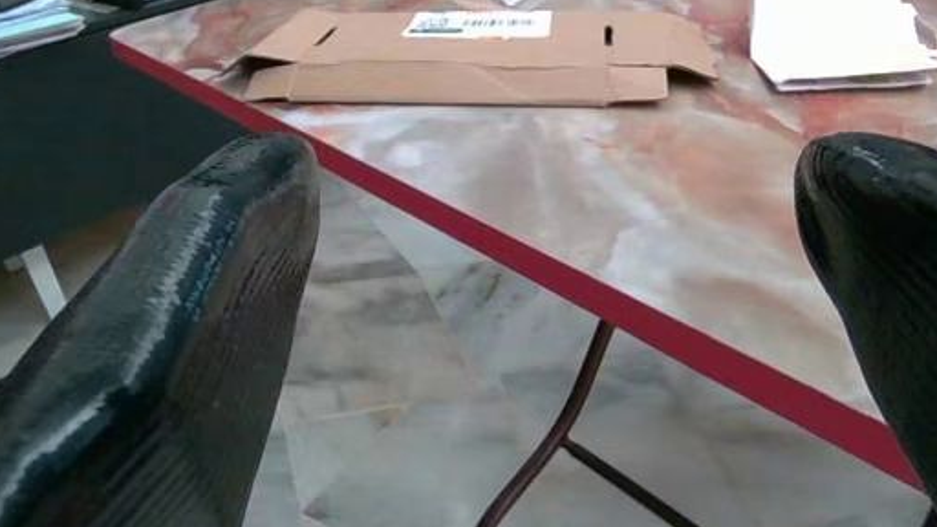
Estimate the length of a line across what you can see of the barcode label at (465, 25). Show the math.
Actual size: about 9.9 cm
Endpoints: (409, 25), (549, 25)
Size in the image = 549 - 409 = 140 px
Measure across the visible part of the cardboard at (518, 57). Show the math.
Actual size: about 29.1 cm
Endpoints: (246, 55), (716, 60)
Size in the image = sqrt((716 - 246)^2 + (60 - 55)^2) = 470 px
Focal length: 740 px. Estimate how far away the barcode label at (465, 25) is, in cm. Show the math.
Depth = focal length * actual size / size in the image = 740 * 9.9 / 140 = 52.3 cm
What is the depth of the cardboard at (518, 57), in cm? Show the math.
Depth = focal length * actual size / size in the image = 740 * 29.1 / 470 = 45.8 cm
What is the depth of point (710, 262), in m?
0.282
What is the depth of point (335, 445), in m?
1.105
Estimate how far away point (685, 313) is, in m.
0.257
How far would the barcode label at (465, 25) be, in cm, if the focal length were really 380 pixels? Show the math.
Depth = focal length * actual size / size in the image = 380 * 9.9 / 140 = 26.9 cm
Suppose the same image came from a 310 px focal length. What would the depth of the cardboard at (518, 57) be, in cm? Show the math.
Depth = focal length * actual size / size in the image = 310 * 29.1 / 470 = 19.2 cm
